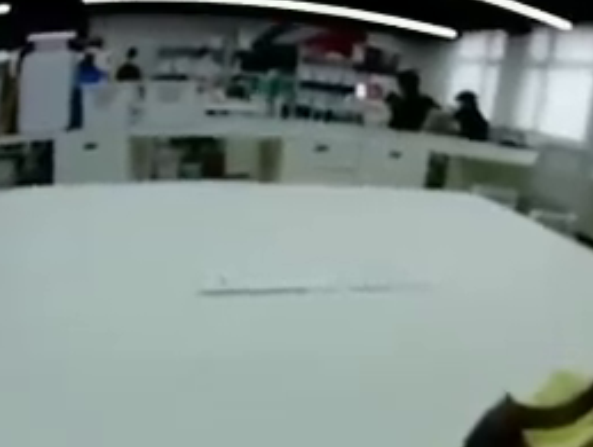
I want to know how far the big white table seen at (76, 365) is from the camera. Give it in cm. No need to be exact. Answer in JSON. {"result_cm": 38}
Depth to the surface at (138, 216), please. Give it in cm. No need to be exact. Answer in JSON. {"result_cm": 81}
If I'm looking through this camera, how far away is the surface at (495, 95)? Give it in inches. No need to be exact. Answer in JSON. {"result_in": 223}
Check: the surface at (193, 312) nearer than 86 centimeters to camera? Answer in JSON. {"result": true}
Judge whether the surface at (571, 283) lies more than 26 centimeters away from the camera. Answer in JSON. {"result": true}
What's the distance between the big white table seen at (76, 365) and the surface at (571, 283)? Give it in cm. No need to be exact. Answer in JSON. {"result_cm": 66}
